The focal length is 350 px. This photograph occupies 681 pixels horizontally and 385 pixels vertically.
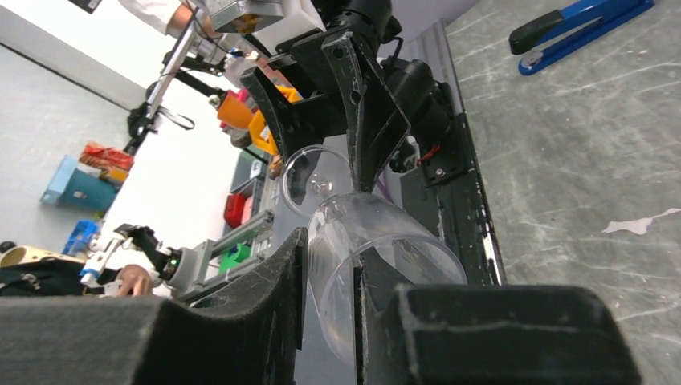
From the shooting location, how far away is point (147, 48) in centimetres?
310.9

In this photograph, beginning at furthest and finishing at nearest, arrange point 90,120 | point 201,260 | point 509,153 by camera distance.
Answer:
point 90,120 → point 201,260 → point 509,153

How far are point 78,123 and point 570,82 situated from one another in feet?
10.850

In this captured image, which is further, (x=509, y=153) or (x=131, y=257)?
(x=131, y=257)

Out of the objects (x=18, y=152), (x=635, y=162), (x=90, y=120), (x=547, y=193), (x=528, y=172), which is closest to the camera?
(x=635, y=162)

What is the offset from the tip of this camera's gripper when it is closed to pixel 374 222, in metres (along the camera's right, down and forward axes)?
(0.018, -0.004, 0.007)

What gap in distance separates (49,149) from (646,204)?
130.16 inches

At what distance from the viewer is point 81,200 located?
244.4cm

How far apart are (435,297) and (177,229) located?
3011 millimetres

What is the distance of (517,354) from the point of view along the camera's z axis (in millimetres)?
30

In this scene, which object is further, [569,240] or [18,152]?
[18,152]

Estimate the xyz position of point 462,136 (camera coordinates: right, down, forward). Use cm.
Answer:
(17.4, -8.1, 52.2)

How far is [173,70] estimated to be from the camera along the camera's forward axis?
0.919 meters

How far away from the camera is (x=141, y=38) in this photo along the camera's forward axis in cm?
310.4

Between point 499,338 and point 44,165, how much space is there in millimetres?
3274

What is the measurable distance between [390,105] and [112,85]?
3.434 metres

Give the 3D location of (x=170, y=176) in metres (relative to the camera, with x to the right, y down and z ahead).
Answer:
(-1.431, -0.114, 2.817)

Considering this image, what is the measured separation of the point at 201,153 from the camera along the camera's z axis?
304.9 centimetres

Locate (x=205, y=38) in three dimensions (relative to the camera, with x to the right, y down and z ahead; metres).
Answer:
(-0.377, -0.405, 0.922)

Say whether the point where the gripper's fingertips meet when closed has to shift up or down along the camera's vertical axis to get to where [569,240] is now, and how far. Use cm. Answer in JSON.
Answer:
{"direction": "down", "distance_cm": 3.2}

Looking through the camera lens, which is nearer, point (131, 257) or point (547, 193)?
point (547, 193)

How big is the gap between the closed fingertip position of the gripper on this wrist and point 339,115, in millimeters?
186

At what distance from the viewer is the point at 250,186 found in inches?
106.58

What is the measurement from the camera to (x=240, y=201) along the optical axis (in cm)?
269.7

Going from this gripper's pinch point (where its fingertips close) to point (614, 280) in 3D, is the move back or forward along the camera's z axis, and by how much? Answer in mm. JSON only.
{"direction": "forward", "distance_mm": 165}

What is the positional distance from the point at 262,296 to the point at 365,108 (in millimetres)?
202

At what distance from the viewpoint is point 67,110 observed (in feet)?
8.787
